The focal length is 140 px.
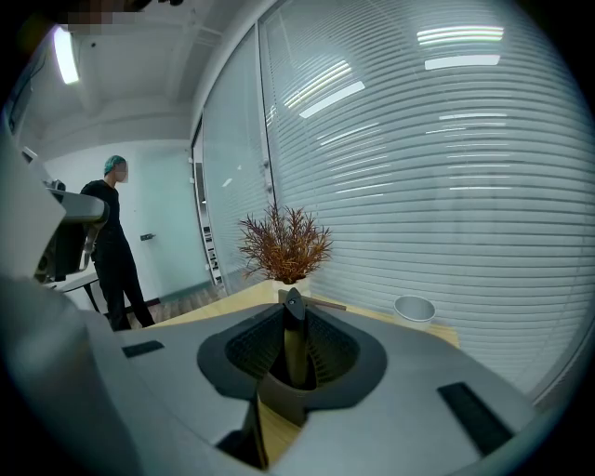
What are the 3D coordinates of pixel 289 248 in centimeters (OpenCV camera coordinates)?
(-2.0, 3.1, 33.5)

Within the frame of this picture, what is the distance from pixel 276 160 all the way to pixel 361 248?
414 mm

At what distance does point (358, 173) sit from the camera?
1.004 ft

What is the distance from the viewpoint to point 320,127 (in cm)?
33.8

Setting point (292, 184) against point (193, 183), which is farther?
point (193, 183)

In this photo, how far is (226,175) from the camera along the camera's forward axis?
0.796 m

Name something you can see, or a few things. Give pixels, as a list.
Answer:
- slim dark remote control [324, 303]
- person [112, 244]

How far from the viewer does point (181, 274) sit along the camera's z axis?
190.6 cm

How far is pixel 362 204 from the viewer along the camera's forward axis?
1.046 ft

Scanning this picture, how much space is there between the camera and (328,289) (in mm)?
446

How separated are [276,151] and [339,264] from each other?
44.9 cm

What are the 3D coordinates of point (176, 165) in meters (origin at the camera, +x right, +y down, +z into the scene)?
(-1.967, -1.149, 1.693)

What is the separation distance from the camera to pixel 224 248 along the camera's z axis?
1.089m

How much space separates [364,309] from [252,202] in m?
0.615

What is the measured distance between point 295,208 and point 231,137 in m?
0.652

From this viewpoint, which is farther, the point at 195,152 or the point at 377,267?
the point at 195,152

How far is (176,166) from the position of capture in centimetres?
169.7

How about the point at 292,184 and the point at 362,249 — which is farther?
the point at 292,184
